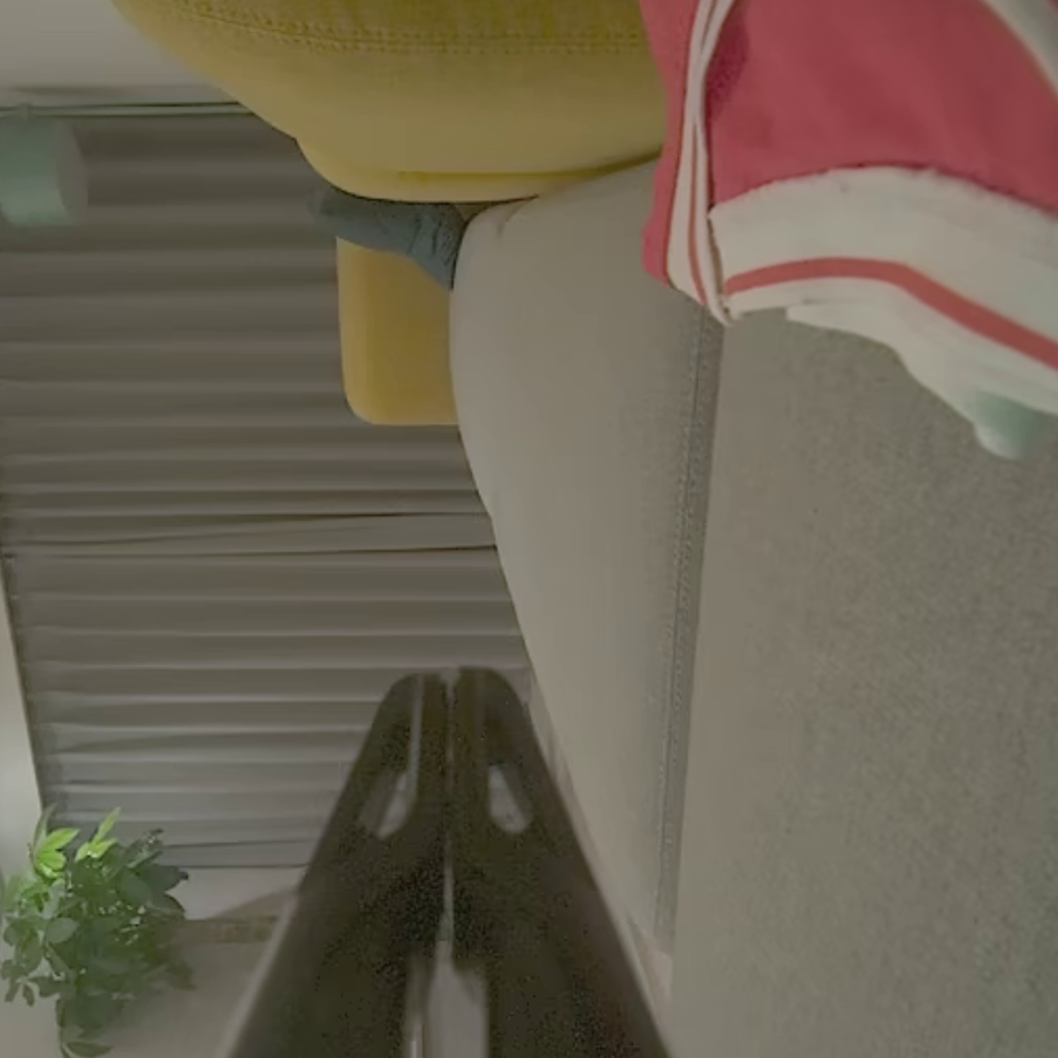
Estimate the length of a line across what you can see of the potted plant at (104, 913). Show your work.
Real span ≈ 74.5 cm
Edges: (7, 992), (165, 865)
Span in pixels = √((165 - 7)² + (992 - 865)²) = 203 px
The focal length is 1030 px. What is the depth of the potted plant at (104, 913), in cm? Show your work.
Distance = focal length · real span / span in pixels = 1030 · 74.5 / 203 = 378.0 cm
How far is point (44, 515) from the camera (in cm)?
386.5
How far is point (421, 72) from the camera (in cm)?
50.8
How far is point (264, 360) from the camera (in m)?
3.69
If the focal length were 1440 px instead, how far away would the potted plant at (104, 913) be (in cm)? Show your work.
Distance = focal length · real span / span in pixels = 1440 · 74.5 / 203 = 528.5 cm
